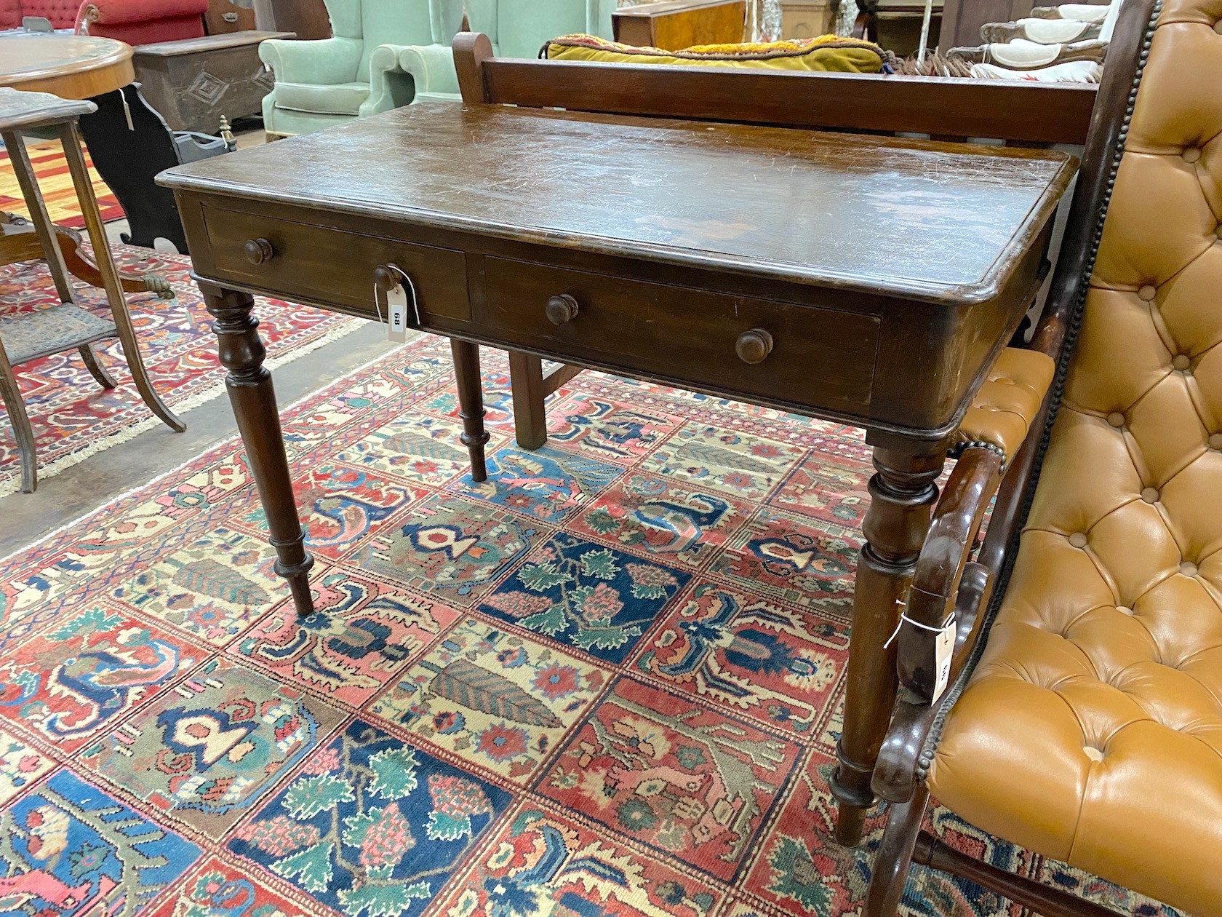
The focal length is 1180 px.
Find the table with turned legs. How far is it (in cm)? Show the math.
Location: (650, 286)
Edge pixels: (180, 207), (1004, 341)
Span in pixels = √((1004 − 180)² + (341 − 207)²) = 835 px
Actual span ≈ 84.2 cm
Depth = focal length × actual span ÷ span in pixels = 1180 × 84.2 ÷ 835 = 119.0 cm
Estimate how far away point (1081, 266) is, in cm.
124.2
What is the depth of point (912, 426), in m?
1.030
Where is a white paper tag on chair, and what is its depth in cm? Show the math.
Location: (943, 656)
Edge pixels: (936, 702), (952, 616)
Span in pixels = √((952 − 936)² + (702 − 616)²) = 87 px
Actual span ≈ 7.7 cm
Depth = focal length × actual span ÷ span in pixels = 1180 × 7.7 ÷ 87 = 104.4 cm
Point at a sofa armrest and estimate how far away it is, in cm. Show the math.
Location: (961, 557)
Edge pixels: (887, 800), (1027, 352)
Span in pixels = √((1027 − 887)² + (800 − 352)²) = 469 px
Actual span ≈ 42.1 cm
Depth = focal length × actual span ÷ span in pixels = 1180 × 42.1 ÷ 469 = 105.9 cm
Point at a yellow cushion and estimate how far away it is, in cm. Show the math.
Location: (733, 53)
Edge pixels: (542, 50), (889, 57)
Span in pixels = √((889 − 542)² + (57 − 50)²) = 347 px
Actual span ≈ 47.1 cm
Depth = focal length × actual span ÷ span in pixels = 1180 × 47.1 ÷ 347 = 160.2 cm
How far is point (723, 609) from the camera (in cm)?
169.7
